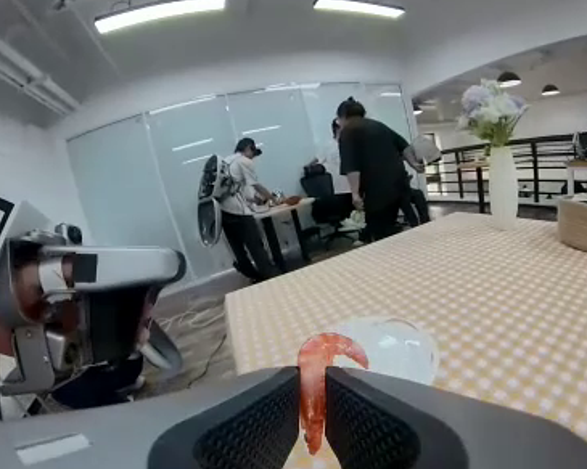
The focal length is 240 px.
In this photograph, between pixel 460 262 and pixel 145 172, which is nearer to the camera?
pixel 460 262

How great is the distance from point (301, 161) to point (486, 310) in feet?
10.914

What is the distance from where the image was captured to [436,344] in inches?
9.50

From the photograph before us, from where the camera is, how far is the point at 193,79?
2786mm

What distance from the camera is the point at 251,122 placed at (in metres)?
3.103

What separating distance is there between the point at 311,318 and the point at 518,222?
62.6cm

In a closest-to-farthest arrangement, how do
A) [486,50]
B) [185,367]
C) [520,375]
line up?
[520,375], [185,367], [486,50]

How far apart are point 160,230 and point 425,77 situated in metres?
4.801

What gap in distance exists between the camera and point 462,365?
0.199 metres

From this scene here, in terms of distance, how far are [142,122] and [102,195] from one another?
1021mm

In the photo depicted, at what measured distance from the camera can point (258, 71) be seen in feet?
9.916

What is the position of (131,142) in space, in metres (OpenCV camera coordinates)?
(-2.029, -1.154, 2.660)

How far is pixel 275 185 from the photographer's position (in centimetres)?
331.1

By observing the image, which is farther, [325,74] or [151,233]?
[325,74]

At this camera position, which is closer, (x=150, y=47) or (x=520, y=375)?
(x=520, y=375)

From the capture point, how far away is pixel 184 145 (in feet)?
9.421

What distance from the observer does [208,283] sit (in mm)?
3063

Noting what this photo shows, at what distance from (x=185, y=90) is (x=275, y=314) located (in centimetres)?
338.2

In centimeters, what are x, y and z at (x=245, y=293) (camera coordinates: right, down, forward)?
(-11.2, 13.5, 54.8)

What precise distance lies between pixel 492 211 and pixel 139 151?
3419 mm

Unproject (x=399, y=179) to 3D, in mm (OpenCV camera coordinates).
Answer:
(802, -428, 1720)

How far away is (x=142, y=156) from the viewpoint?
2726 mm

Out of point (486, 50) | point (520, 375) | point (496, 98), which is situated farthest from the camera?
point (486, 50)
